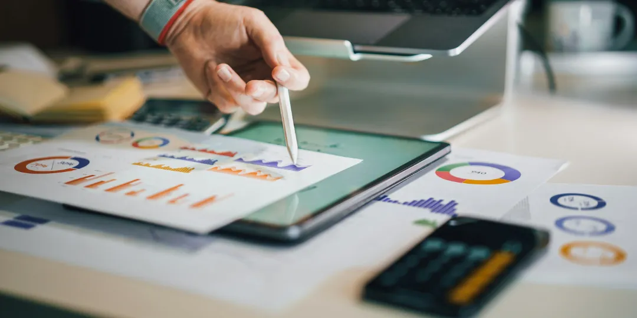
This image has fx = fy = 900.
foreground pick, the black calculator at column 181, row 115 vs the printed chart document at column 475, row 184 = the printed chart document
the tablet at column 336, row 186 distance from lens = 74.0 cm
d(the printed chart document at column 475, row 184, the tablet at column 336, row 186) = 12.9 cm
